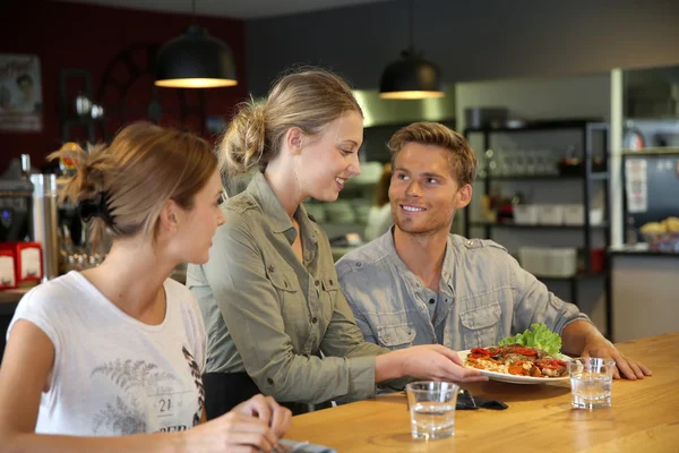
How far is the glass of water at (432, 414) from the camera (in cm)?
180.0
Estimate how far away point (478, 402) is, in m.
2.072
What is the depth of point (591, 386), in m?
2.068
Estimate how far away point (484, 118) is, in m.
7.996
